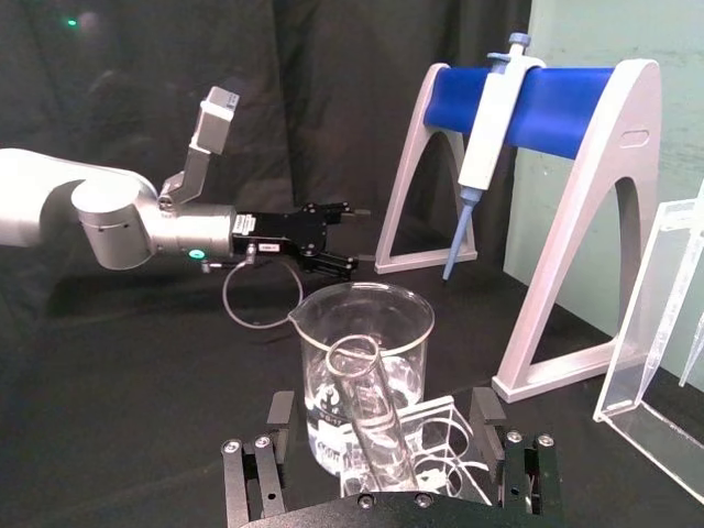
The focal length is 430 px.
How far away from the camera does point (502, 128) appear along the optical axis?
0.395 meters

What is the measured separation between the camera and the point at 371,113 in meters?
0.873

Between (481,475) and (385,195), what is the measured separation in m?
0.719

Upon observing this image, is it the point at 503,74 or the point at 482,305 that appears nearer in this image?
the point at 503,74

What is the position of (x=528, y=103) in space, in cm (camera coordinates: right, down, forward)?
(15.9, -14.4, 38.5)

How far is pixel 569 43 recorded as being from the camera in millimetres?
788

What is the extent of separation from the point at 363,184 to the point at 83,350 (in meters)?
0.635

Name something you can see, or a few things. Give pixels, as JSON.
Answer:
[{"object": "test tube", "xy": [370, 400]}, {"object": "beaker", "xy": [365, 354]}]

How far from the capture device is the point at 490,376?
42.8 cm

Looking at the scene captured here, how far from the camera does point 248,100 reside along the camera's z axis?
2.603 ft

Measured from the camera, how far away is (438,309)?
53.8cm

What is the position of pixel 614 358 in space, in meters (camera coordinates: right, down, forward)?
(0.208, 0.074, 0.340)

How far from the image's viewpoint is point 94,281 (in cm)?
59.9

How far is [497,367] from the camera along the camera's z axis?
44.0 centimetres

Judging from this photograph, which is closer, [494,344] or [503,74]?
[503,74]

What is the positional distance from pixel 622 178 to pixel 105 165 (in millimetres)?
785

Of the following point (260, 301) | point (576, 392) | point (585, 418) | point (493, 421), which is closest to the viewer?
point (493, 421)

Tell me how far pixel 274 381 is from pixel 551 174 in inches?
27.97
